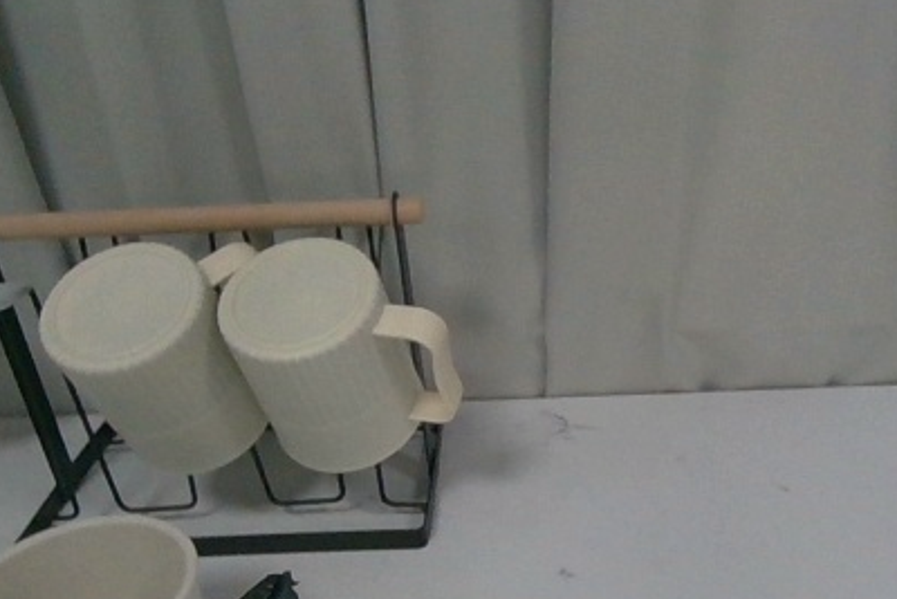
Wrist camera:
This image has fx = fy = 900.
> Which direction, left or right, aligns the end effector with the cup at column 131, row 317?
Left
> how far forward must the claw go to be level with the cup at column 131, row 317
Approx. 28.1 centimeters
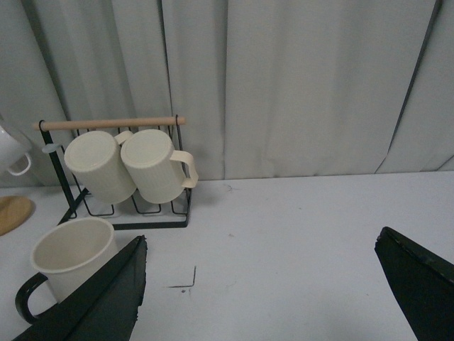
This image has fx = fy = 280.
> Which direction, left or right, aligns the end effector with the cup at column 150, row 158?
Left
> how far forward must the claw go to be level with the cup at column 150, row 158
Approx. 27.4 centimeters
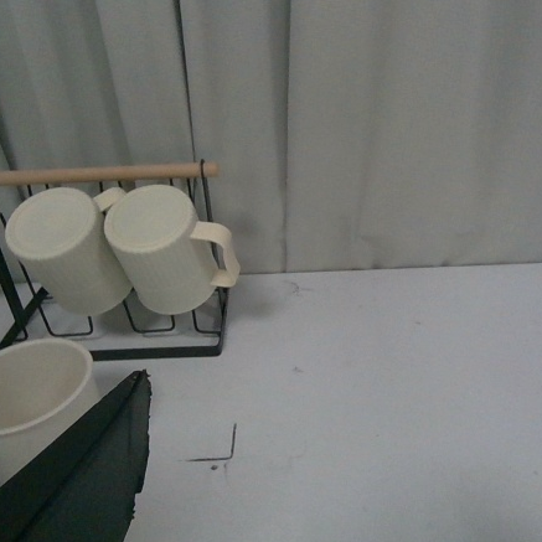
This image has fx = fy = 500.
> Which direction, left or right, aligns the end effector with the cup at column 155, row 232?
Left
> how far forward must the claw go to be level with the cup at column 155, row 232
Approx. 27.7 centimeters
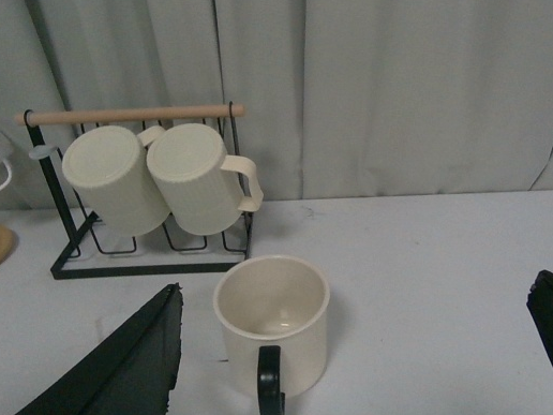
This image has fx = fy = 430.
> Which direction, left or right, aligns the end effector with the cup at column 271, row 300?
Left
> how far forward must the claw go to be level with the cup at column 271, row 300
Approx. 22.3 centimeters
